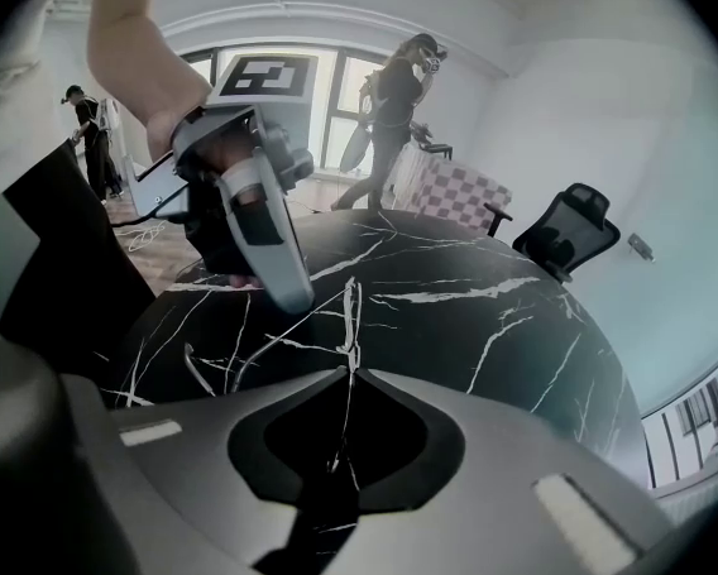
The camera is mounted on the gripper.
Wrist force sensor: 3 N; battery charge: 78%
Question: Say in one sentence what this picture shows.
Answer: A wide-angle view from a gripper shows a hand-held device with a square marker being held over a black, white-veined table, with people in the room behind.

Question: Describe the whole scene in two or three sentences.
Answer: A dark table with white veins fills the middle of a bright, white-walled room, and an arm reaches in from the upper left with a hand-held device carrying a black-and-white marker. Two people in dark clothes and caps stand in the background near the windows. A pink-and-white checked item and an empty seat are beyond the table.

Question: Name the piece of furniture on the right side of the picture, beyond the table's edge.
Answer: A black office chair.

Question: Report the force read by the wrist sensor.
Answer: The wrist force sensor reads 3 N.

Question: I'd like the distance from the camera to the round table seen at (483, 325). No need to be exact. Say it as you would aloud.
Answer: Twenty centimetres.

